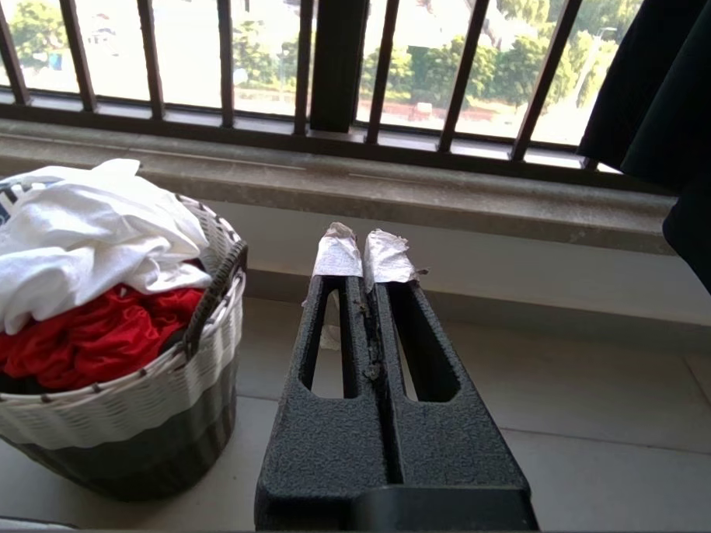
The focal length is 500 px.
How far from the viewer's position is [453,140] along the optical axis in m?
0.92

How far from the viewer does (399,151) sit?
897mm

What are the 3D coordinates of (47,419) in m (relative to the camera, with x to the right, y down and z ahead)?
(-0.292, 0.145, 0.459)

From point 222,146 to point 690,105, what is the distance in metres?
0.72

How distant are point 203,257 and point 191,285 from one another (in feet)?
0.27

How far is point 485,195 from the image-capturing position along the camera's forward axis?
35.75 inches

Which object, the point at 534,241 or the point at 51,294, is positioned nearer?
the point at 51,294

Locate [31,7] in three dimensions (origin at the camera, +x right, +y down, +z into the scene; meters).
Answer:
(-0.539, -0.432, 0.800)

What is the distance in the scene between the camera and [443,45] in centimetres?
83.1

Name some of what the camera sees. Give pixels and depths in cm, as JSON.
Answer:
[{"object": "laundry basket", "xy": [75, 419], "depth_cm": 46.9}]

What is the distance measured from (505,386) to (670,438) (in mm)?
283

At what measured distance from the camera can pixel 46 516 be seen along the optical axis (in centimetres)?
68.2

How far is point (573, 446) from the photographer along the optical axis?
0.88m

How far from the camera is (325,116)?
2.931 feet

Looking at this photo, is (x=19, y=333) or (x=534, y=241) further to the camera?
(x=534, y=241)

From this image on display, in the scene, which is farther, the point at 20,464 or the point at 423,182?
the point at 423,182

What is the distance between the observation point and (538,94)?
2.737 ft
